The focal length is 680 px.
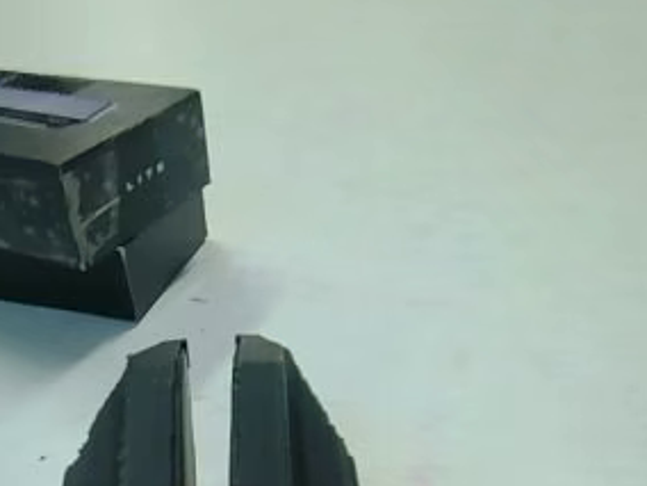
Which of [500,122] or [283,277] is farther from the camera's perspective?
[500,122]

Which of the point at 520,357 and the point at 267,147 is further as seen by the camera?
the point at 267,147

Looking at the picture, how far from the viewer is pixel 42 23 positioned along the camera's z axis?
1.656 ft

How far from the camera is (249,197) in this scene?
0.242 metres

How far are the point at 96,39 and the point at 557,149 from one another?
0.309 m

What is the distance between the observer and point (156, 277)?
0.607 feet

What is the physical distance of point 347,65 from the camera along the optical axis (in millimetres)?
364

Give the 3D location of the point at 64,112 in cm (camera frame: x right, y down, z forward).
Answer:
(-6.7, -3.4, 17.8)

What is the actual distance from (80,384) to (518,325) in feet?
0.351

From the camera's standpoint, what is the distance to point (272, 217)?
0.227m

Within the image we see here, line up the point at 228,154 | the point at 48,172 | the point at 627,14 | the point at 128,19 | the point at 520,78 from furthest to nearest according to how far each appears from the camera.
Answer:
1. the point at 128,19
2. the point at 627,14
3. the point at 520,78
4. the point at 228,154
5. the point at 48,172

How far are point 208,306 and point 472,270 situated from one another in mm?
72

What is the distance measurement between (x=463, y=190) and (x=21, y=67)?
0.967 ft

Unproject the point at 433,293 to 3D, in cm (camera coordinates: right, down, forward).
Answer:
(2.9, 1.4, 18.6)

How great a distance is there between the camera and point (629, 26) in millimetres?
385

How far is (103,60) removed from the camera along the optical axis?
40.5 cm

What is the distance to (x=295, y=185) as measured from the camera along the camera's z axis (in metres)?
0.248

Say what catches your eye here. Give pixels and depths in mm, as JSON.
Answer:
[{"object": "box", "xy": [3, 272], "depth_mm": 182}]
